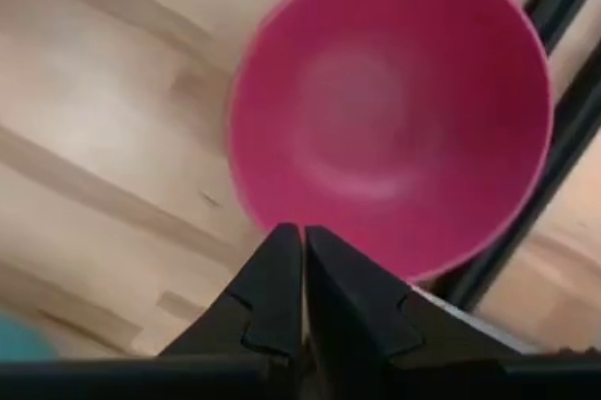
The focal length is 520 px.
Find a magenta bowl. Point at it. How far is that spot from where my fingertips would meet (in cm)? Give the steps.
Where the fingertips would meet: at (313, 244), depth ~ 10.9 cm
Magenta bowl: at (391, 112), depth ~ 29.7 cm
Ahead = object depth - fingertip depth = 29.7 - 10.9 = 18.8 cm
Right of the fingertips ~ 6.3 cm
Down from the fingertips ~ -4.4 cm
Straight-line distance = sqrt(ahead**2 + right**2 + down**2) = sqrt(18.8**2 + 6.3**2 + (-4.4)**2) = 20.3 cm
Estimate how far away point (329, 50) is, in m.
0.278
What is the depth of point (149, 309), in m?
0.314
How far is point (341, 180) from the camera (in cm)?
30.0
